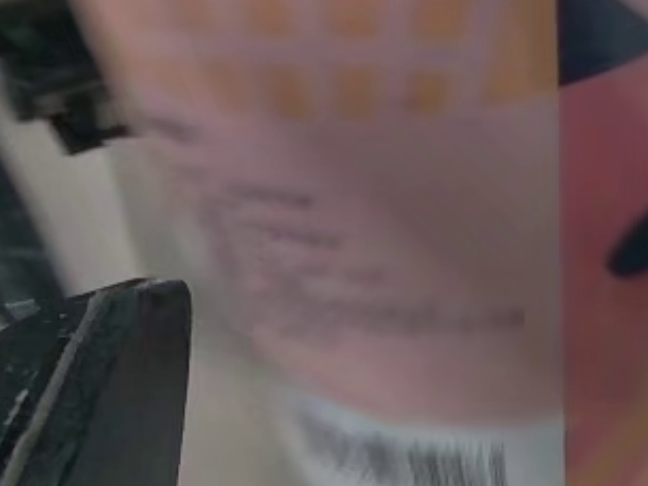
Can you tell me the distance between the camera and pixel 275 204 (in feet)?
0.267

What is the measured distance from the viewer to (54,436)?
2.58 inches

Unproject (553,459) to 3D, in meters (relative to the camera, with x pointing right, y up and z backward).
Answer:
(0.028, -0.026, -0.099)

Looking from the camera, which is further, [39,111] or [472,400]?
[39,111]

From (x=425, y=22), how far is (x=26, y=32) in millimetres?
109

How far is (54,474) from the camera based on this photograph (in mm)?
63

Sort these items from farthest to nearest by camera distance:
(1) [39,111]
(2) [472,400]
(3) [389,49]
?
(1) [39,111], (2) [472,400], (3) [389,49]

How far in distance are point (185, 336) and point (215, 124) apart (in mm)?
28

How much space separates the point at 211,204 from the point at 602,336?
0.144 ft

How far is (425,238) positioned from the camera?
0.254 ft

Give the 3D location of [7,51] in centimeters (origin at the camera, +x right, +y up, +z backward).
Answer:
(-5.6, 3.4, -15.3)

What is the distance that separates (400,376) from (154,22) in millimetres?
45

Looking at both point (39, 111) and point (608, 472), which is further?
point (39, 111)

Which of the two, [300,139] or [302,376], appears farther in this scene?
[302,376]

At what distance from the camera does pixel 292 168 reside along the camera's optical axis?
77 mm

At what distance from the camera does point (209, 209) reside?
0.089m

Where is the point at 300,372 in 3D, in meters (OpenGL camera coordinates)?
(-0.003, -0.016, -0.102)

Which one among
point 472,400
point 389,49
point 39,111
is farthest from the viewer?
point 39,111

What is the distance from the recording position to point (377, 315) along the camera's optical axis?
0.086 meters

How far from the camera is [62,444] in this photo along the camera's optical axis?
0.065 meters

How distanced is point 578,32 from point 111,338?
48mm

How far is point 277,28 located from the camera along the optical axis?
0.068 meters

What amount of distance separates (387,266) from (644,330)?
0.104 feet
